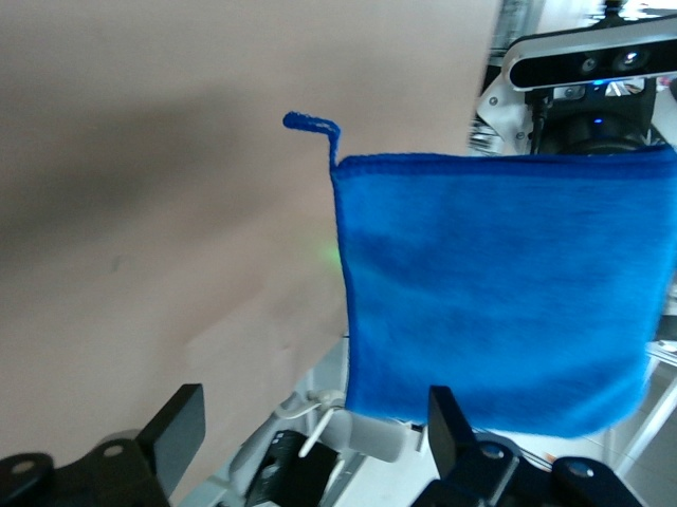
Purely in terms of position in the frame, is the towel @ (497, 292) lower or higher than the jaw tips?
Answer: higher
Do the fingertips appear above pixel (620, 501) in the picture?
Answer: yes
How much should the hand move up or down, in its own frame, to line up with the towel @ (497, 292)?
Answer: up by 4.2 centimetres
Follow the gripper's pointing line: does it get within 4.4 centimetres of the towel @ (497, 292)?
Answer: no
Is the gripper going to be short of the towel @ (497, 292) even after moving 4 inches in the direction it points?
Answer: no
